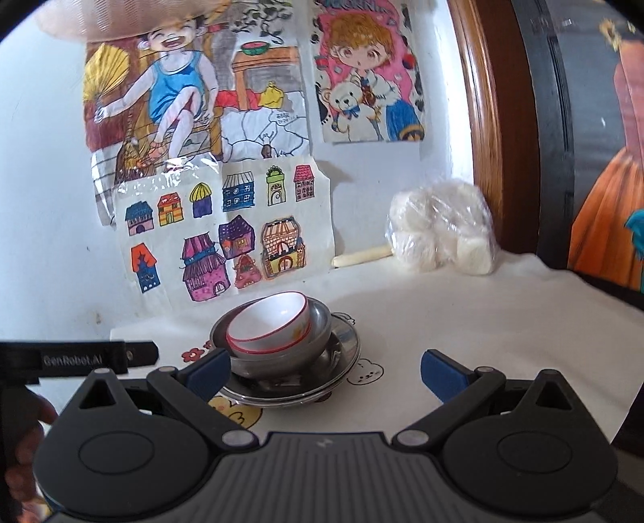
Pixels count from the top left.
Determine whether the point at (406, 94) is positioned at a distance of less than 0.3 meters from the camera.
no

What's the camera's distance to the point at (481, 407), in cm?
roughly 6.7 centimeters

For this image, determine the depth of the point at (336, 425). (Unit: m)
roughly 0.241 meters

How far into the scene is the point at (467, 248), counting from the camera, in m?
roughly 0.456 meters

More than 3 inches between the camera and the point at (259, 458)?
no

